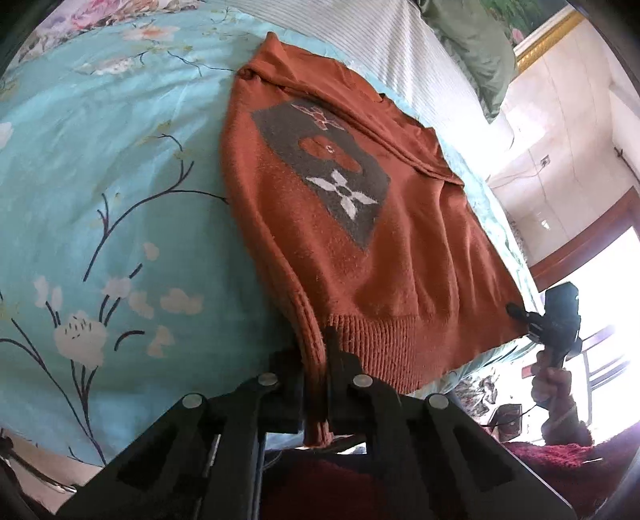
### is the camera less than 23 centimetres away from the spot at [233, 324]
Yes.

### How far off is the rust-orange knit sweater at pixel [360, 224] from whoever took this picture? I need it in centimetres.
19.5 centimetres.

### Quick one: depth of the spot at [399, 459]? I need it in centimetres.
4.5 centimetres.

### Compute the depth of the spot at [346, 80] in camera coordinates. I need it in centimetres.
36.9 centimetres.

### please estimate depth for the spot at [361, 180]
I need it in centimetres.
23.1 centimetres.

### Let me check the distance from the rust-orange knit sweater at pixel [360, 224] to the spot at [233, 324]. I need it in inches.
5.2 inches.

